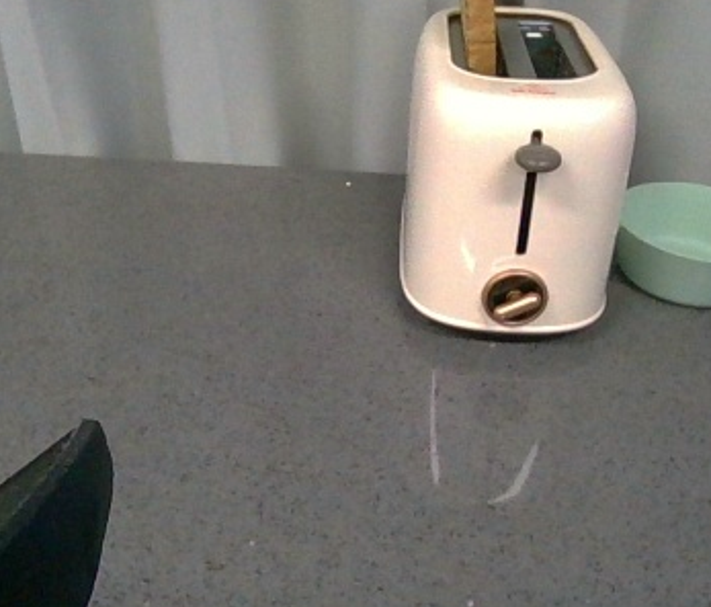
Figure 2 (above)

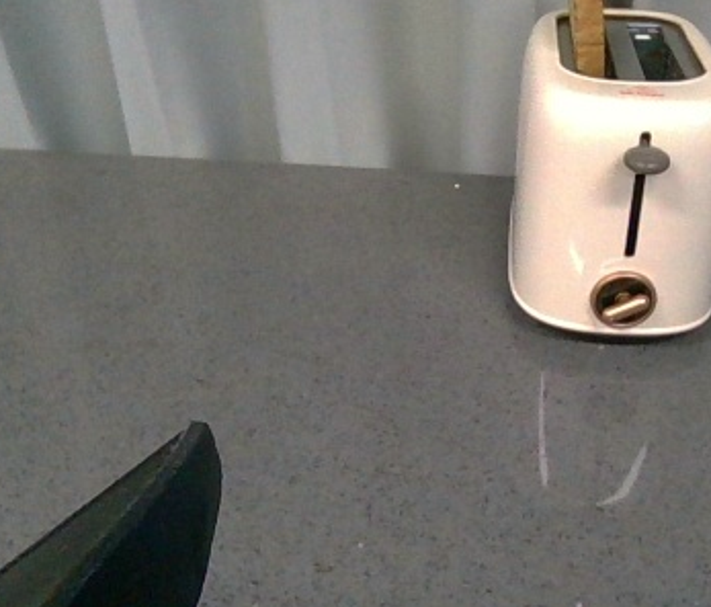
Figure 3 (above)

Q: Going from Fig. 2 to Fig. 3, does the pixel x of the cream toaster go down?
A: No
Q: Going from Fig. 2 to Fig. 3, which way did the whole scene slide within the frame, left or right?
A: Right
